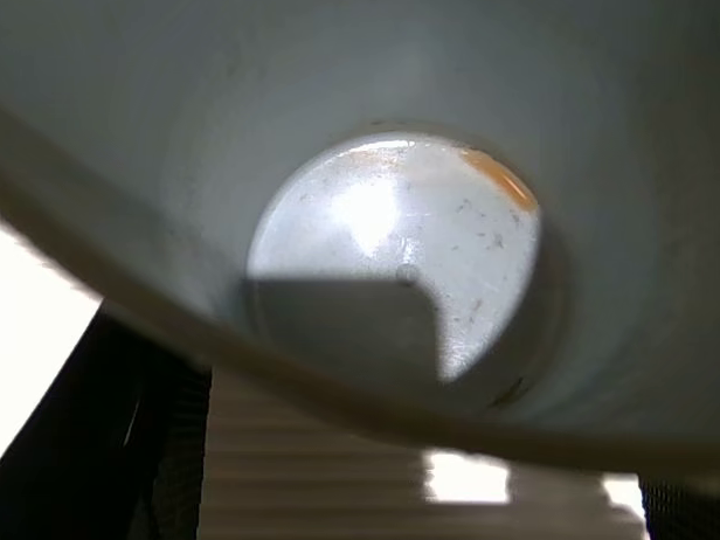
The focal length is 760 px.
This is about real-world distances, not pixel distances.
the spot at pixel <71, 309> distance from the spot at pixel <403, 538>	8.6cm
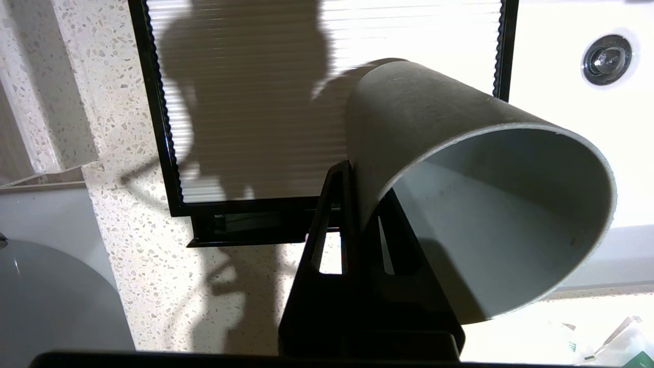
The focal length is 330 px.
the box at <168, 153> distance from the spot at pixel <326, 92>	10.5cm
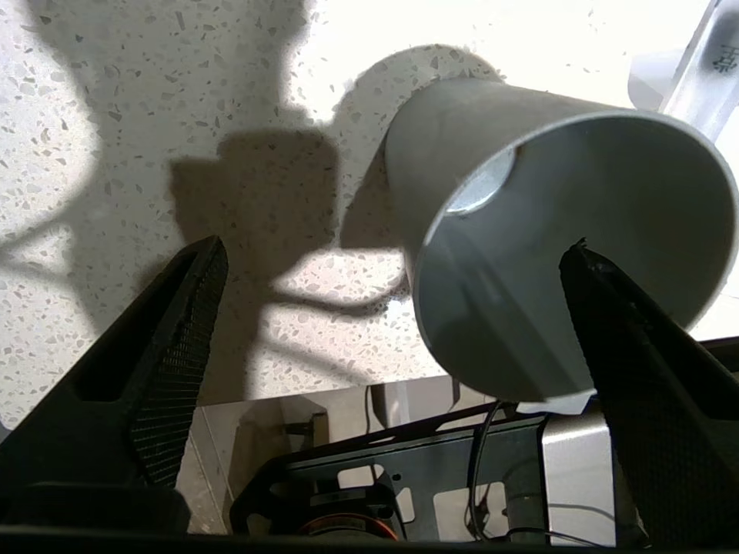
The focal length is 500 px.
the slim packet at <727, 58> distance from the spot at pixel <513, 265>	11.6cm
